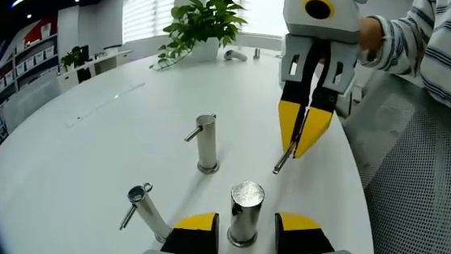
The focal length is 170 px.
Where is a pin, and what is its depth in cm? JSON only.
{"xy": [246, 213], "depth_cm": 9.5}
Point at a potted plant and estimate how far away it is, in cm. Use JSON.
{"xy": [200, 19], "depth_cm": 64.0}
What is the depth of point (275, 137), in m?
0.27
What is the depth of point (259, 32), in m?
2.08
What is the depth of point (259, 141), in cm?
25.5
